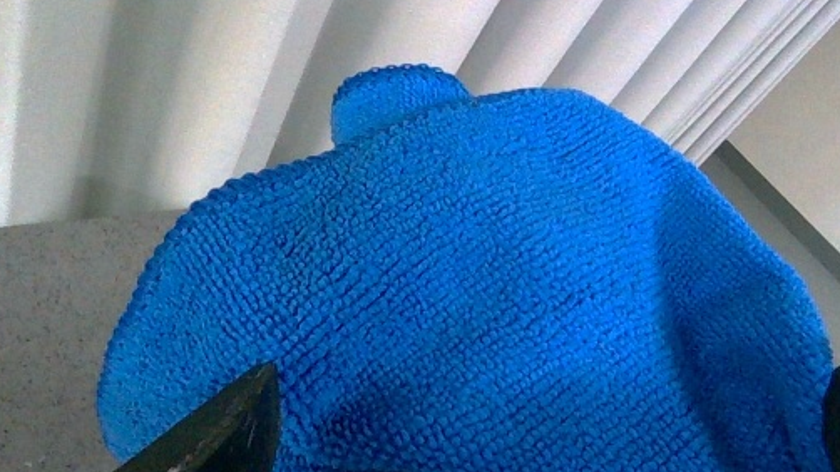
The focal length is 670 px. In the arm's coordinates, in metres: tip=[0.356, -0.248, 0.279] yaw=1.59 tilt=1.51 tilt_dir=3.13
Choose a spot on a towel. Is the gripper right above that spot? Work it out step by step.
Towel: pixel (504, 325)
Where the gripper would land: (514, 432)
Offset right in the image ≈ -0.005 m
Offset up in the image ≈ 0.016 m
Image right, in the arm's axes = (cos(yaw), sin(yaw)) = (cos(1.59), sin(1.59)) = (-0.019, 1.000)
Image up, in the arm's axes = (-sin(yaw), cos(yaw)) = (-1.000, -0.019)
Move = offset right · image right + offset up · image up = -0.005 · (-0.019, 1.000) + 0.016 · (-1.000, -0.019) = (-0.016, -0.005) m
Target = tip + move = (0.356, -0.248) + (-0.016, -0.005) = (0.340, -0.253) m
Distance to move = √((-0.016)² + (-0.005)²) = 0.017 m
Lined up (within 0.02 m)? 0.017 < 0.02, so yes
